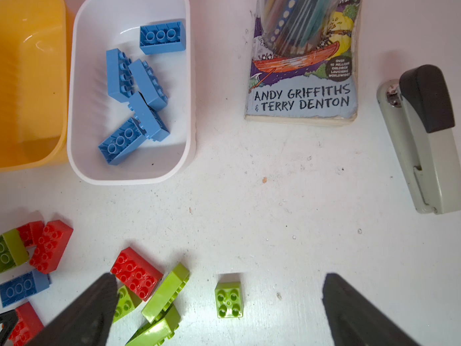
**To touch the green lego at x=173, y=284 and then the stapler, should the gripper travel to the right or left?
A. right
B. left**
A

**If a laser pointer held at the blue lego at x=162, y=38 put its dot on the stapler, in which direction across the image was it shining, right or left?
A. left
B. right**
B

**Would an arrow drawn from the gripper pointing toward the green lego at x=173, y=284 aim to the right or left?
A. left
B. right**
A

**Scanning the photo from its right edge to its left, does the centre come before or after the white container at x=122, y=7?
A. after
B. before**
B

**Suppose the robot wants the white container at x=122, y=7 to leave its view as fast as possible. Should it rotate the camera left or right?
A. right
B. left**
A

